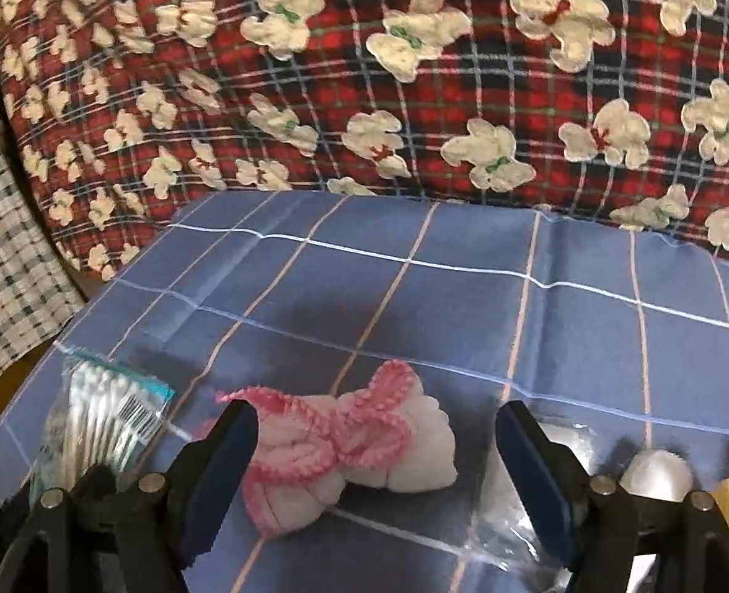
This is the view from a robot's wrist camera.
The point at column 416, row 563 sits 5.2 in from the camera.
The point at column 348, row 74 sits 10.4 in from the camera.
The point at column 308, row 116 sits 12.3 in from the camera.
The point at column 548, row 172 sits 10.6 in from the camera.
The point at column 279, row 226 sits 13.6 in from the camera.
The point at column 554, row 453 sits 3.1 in from the camera.
